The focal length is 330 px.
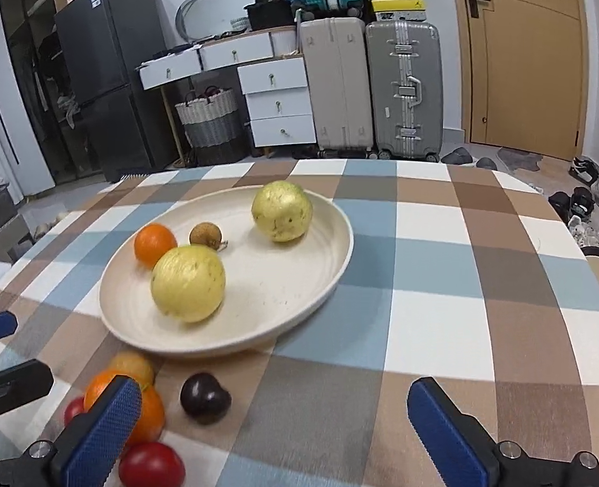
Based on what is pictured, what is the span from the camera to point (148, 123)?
6.124 ft

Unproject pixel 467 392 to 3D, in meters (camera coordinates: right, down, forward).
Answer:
(0.095, 0.077, 0.146)

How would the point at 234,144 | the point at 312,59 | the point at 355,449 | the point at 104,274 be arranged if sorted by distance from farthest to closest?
the point at 234,144
the point at 312,59
the point at 104,274
the point at 355,449

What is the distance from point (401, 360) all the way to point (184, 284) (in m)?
0.136

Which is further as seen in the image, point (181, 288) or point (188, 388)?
point (181, 288)

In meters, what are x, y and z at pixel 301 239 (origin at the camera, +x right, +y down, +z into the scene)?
(0.002, -0.003, 0.277)

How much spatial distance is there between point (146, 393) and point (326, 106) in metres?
1.684

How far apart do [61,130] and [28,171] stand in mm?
841

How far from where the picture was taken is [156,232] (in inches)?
9.95

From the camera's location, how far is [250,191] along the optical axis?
1.079 feet

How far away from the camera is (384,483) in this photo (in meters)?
0.114

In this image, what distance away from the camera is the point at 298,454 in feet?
0.434

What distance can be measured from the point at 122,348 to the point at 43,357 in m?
0.090

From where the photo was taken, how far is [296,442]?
13.8 centimetres

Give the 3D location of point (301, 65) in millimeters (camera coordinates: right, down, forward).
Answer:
(25, -925, 1496)

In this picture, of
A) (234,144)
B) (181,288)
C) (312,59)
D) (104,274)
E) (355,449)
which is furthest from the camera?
(234,144)

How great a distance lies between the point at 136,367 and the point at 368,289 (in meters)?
0.162

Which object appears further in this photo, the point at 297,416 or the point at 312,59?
the point at 312,59

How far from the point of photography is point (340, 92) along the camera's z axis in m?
1.531

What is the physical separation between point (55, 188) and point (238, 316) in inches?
133.82

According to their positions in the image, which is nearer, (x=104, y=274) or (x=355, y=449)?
(x=355, y=449)

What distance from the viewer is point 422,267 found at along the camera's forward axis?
237 mm

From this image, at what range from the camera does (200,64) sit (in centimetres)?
159.1
